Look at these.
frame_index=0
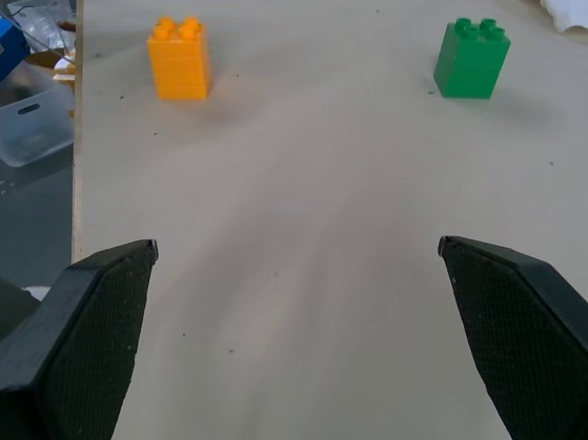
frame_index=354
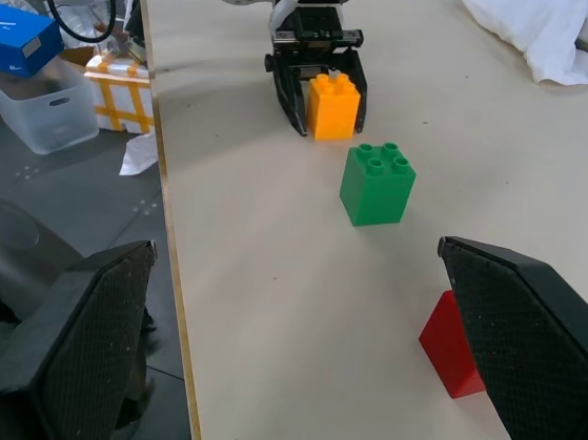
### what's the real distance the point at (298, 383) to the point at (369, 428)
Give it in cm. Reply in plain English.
Roughly 3.4 cm in a straight line.

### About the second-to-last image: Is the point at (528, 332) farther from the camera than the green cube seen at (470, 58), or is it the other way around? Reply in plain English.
The green cube seen at (470, 58) lies farther out.

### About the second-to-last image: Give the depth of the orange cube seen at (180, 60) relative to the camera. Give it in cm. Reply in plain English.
The orange cube seen at (180, 60) sits about 24.8 cm away.

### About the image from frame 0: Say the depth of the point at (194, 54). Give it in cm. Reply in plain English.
About 24.6 cm from the camera.

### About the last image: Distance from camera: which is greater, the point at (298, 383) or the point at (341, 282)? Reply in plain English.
The point at (341, 282).

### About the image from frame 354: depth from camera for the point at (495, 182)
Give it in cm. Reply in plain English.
Looks like 30.5 cm.

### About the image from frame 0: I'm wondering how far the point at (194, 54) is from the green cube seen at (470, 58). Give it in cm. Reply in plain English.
17.0 cm

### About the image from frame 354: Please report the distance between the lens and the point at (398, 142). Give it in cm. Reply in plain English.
Estimated at 33.6 cm.

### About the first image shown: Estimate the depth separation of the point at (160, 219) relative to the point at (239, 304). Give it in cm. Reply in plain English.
Depth difference is 3.1 cm.

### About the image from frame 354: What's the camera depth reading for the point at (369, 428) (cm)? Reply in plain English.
Estimated at 17.0 cm.

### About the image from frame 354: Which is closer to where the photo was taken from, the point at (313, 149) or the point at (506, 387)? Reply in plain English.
That's the point at (506, 387).

